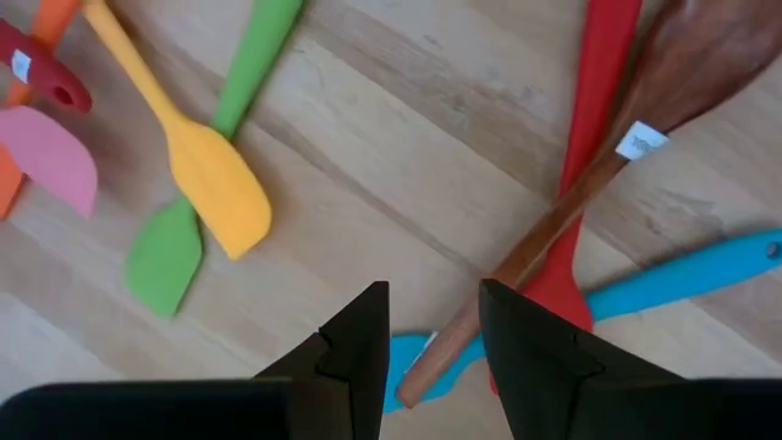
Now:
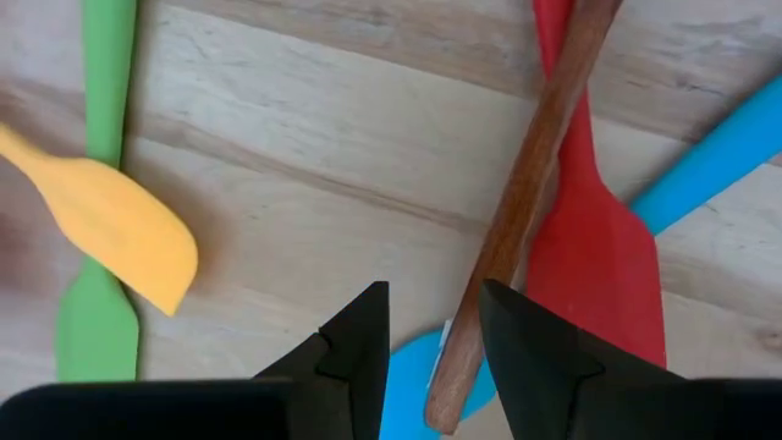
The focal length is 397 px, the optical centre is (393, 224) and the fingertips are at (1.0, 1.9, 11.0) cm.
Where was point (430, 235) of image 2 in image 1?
[443, 267]
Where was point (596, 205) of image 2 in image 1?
[562, 289]
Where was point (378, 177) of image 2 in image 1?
[417, 214]
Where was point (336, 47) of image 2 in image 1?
[422, 114]
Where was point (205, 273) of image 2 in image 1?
[269, 237]
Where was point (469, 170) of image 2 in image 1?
[485, 231]
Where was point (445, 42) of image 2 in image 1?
[499, 139]
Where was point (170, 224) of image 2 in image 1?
[256, 194]
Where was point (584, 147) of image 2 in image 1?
[569, 245]
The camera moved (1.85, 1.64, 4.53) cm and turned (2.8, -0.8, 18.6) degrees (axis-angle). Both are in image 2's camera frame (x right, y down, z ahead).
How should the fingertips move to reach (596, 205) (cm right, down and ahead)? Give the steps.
Match in image 1: (562, 289)
Lens distortion: small
Without the rotation = (562, 289) rotated by (-2.8, 0.8, -18.6) degrees = (585, 250)
Disparity in y = 250 − 205 = 45 px
Pixels from centre = 250 − 224 = 26 px
Depth = (focal length × move down − pixels from centre × move ahead) ÷ disparity = (397 × 1.64 − 26 × 4.53) ÷ 45 = (651.08 − 117.78) ÷ 45 = 533.3 ÷ 45 = 11.9 cm
Right of the camera = (x − centre x) × depth ÷ focal length = (596 − 393) × 11.9 ÷ 397 = 6.1 cm
Down from the camera = (y − centre y) × depth ÷ focal length = (205 − 224) × 11.9 ÷ 397 = -0.6 cm
From the fingertips = (right, down, depth) − fingertips = (6.1, -0.6, 11.9) − (1.0, 1.9, 11.0) = (5.1, -2.5, 0.9) cm
Between the fingers? no
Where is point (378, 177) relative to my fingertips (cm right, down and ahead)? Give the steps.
Match in image 1: (417, 214)
Lens distortion: small
Without the rotation = (417, 214) rotated by (-2.8, 0.8, -18.6) degrees = (421, 225)
Disparity in y = 225 − 177 = 48 px
Pixels from centre = 225 − 224 = 1 px
Depth = (focal length × move down − pixels from centre × move ahead) ÷ disparity = (397 × 1.64 − 1 × 4.53) ÷ 48 = (651.08 − 4.53) ÷ 48 = 646.55 ÷ 48 = 13.5 cm
Right of the camera = (x − centre x) × depth ÷ focal length = (378 − 393) × 13.5 ÷ 397 = -0.5 cm
Down from the camera = (y − centre y) × depth ÷ focal length = (177 − 224) × 13.5 ÷ 397 = -1.6 cm
From the fingertips = (right, down, depth) − fingertips = (-0.5, -1.6, 13.5) − (1.0, 1.9, 11.0) = (-1.5, -3.5, 2.5) cm
Between the fingers? no
